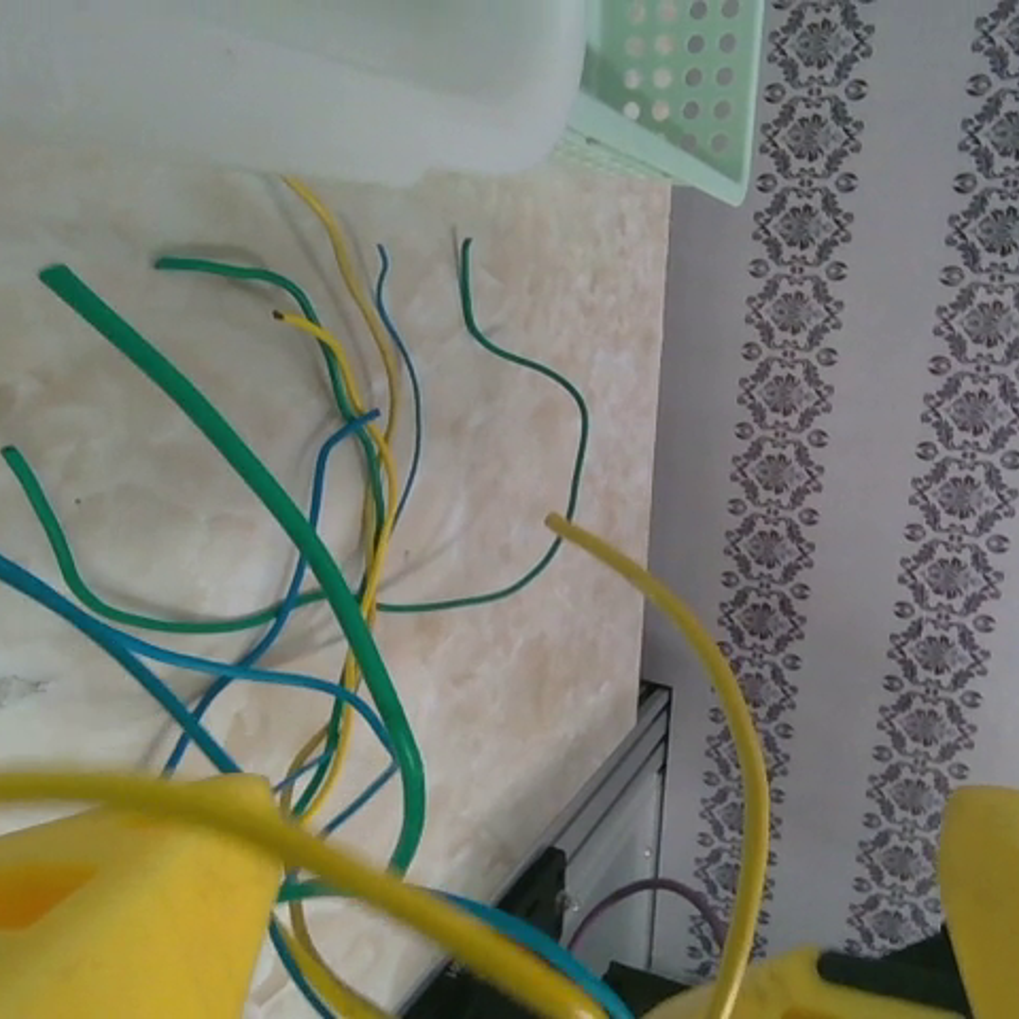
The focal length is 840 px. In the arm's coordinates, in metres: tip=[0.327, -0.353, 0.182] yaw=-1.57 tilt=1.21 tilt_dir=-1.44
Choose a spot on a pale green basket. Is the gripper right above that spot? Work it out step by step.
Pale green basket: at (663, 111)
Where the gripper would land: left of the picture
Error right in the picture ≈ 0.354 m
Error up in the picture ≈ 0.119 m
Picture right, in the arm's axes = (cos(yaw), sin(yaw)) = (cos(-1.57), sin(-1.57)) = (0.001, -1.000)
Picture up, in the arm's axes = (-sin(yaw), cos(yaw)) = (1.000, 0.001)
Move = error right * picture right + error up * picture up = 0.354 * (0.001, -1.000) + 0.119 * (1.000, 0.001) = (0.119, -0.354) m
Target = tip + move = (0.327, -0.353) + (0.119, -0.354) = (0.446, -0.707) m
Length of the move = sqrt(0.119^2 + (-0.354)^2) = 0.373 m
Lined up (within 0.02 m)? 0.373 >= 0.02, so no
